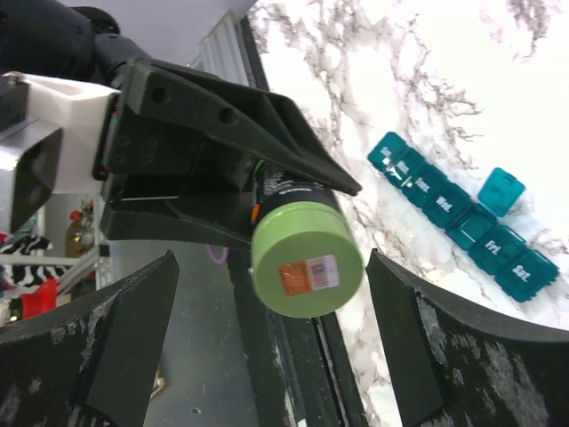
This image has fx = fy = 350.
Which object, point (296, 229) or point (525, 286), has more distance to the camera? point (525, 286)
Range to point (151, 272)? approx. 0.120 meters
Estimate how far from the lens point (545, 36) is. approx. 0.311 meters
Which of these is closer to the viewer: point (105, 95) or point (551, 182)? point (105, 95)
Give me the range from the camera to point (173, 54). approx. 0.691 meters
